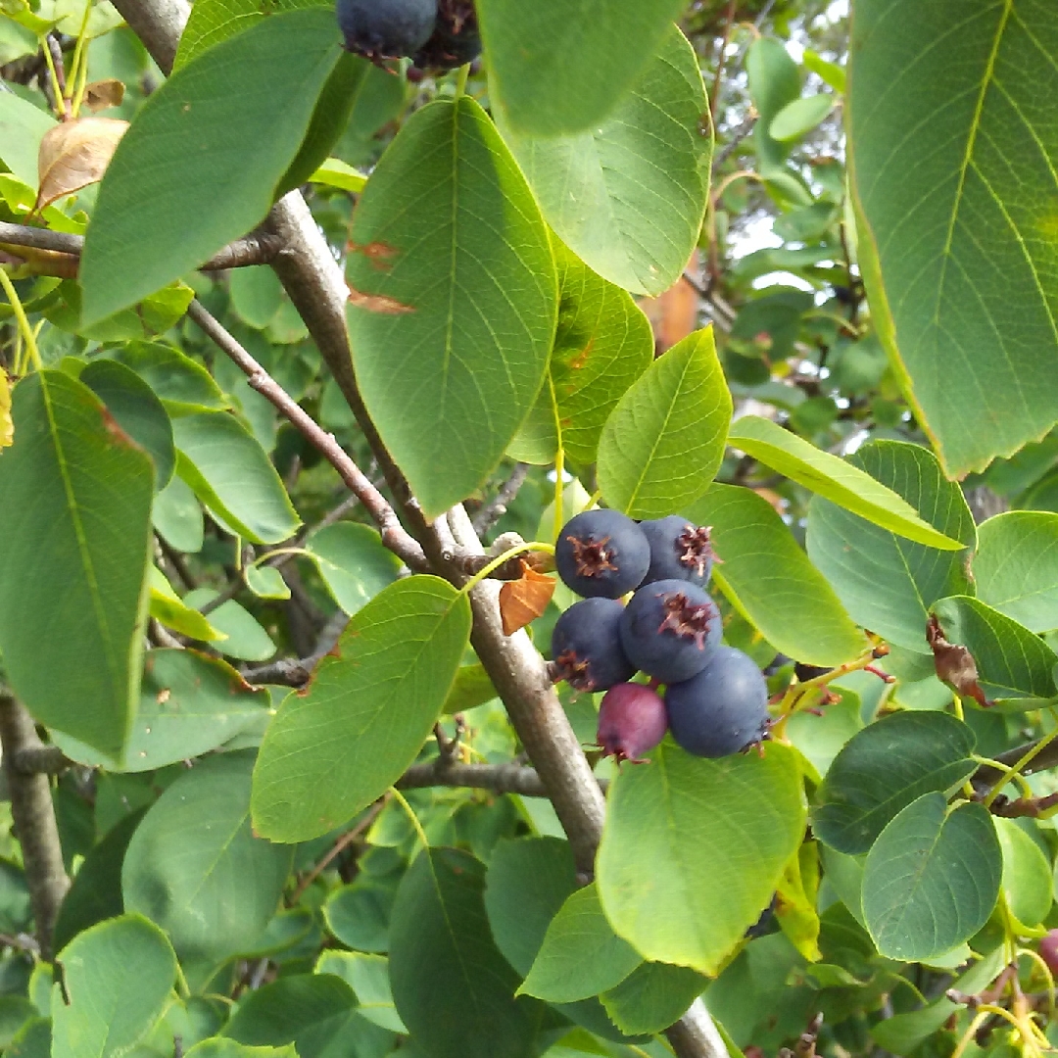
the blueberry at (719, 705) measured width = 1 centimetre
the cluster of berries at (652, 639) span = 3 centimetres
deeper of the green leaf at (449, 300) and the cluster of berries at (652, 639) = The cluster of berries
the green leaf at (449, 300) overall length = 4 centimetres
